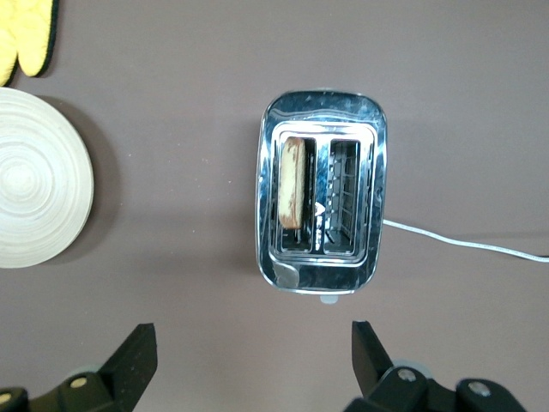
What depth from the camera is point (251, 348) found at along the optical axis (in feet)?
2.02

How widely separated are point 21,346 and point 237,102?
24.30 inches

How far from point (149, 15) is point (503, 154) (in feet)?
2.10

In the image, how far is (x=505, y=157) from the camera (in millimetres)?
560

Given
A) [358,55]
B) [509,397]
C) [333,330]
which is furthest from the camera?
[333,330]

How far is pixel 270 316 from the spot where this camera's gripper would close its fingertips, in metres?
0.47

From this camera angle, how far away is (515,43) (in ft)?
1.76

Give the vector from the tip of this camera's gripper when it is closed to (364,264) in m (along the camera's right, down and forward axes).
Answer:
(0.118, 0.011, 0.244)

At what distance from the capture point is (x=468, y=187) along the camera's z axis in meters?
0.57

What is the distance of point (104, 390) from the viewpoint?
4.07 inches

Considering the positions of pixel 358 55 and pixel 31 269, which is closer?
pixel 358 55

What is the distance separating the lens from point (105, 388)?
105mm

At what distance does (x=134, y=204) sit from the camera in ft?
1.94

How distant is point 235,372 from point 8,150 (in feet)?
1.86

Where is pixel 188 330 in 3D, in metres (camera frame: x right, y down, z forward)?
(-0.164, 0.228, 0.615)

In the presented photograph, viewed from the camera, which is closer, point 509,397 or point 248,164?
point 509,397

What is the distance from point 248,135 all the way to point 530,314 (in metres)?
0.60

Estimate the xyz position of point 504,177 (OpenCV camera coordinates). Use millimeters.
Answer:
(391, -52, 564)

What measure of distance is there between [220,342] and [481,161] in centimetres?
56.5

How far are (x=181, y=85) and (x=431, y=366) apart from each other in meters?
0.67

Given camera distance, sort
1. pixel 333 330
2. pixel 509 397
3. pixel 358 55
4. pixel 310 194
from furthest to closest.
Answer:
pixel 333 330
pixel 358 55
pixel 310 194
pixel 509 397

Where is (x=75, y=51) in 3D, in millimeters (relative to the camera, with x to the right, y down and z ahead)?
(-343, -266, 559)

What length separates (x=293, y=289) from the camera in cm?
41.2

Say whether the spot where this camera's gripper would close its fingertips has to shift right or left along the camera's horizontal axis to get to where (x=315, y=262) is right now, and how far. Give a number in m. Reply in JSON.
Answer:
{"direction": "right", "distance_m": 0.058}

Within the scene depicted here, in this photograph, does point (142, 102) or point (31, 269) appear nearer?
point (142, 102)

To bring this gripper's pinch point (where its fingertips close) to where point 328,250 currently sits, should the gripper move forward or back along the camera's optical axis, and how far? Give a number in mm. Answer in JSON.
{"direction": "forward", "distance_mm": 246}

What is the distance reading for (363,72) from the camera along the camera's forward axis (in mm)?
551
